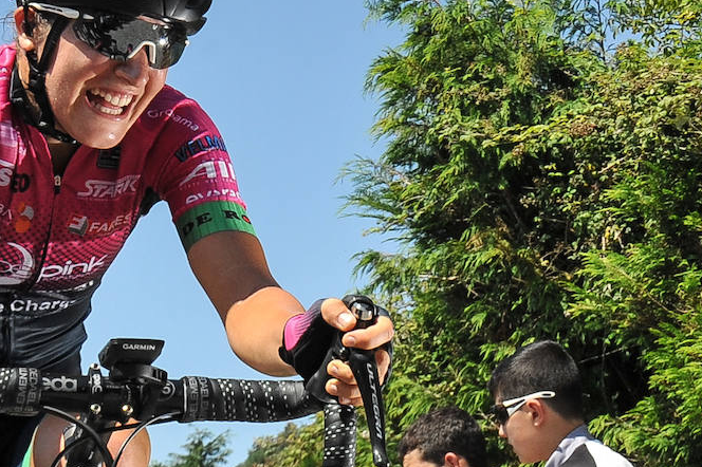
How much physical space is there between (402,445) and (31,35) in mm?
2552

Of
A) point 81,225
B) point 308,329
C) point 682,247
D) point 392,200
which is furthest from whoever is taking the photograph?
point 392,200

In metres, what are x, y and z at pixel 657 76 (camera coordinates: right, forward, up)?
(2.20, 8.79, 1.13)

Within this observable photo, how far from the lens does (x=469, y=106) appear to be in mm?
9626

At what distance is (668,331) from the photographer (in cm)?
784

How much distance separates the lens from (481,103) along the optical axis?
31.5 ft

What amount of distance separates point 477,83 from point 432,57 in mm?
520

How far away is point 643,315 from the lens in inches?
316

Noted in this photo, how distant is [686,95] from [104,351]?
22.3 feet

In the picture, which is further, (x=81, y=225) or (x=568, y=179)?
(x=568, y=179)

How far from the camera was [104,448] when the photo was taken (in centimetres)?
234

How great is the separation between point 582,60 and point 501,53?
645mm

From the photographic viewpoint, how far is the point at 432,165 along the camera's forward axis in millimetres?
10135

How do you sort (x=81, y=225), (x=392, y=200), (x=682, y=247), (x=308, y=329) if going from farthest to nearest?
1. (x=392, y=200)
2. (x=682, y=247)
3. (x=81, y=225)
4. (x=308, y=329)

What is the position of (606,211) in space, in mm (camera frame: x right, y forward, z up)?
(1808, 8645, 153)

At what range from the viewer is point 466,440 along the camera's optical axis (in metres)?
4.49

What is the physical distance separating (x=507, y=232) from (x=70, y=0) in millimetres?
7009

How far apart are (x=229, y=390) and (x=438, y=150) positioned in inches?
302

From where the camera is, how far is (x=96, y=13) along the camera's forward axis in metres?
2.61

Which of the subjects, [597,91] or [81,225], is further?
[597,91]

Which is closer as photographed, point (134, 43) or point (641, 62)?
point (134, 43)

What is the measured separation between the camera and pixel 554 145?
30.3 ft

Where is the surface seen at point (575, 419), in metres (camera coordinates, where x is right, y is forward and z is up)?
(0.78, 4.22, -0.65)
